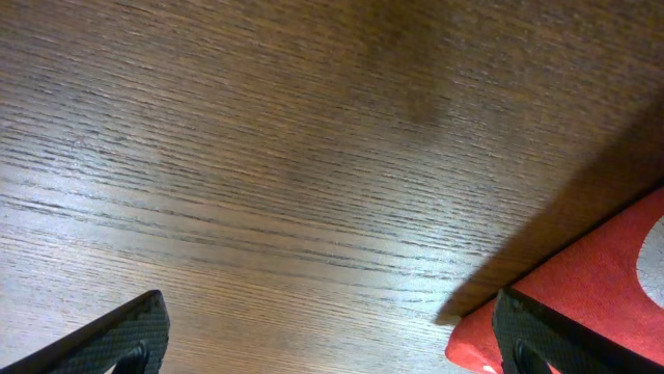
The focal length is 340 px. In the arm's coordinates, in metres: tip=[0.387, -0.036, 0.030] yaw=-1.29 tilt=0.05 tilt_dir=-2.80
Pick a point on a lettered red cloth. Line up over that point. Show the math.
Lettered red cloth: at (598, 282)
Spot straight below the gripper: (330, 226)
Gap right in the picture: about 0.098 m
Gap up in the picture: about -0.012 m
Picture right, in the arm's axes = (cos(yaw), sin(yaw)) = (cos(-1.29), sin(-1.29)) = (0.277, -0.961)
Picture up, in the arm's axes = (-sin(yaw), cos(yaw)) = (0.961, 0.277)
Move = gap right * picture right + gap up * picture up = 0.098 * (0.277, -0.961) + (-0.012) * (0.961, 0.277) = (0.016, -0.098) m
Goal = tip + move = (0.387, -0.036) + (0.016, -0.098) = (0.403, -0.134) m
Length of the move = sqrt(0.016^2 + (-0.098)^2) = 0.099 m
Lined up to begin with (within 0.02 m)? 0.099 >= 0.02, so no
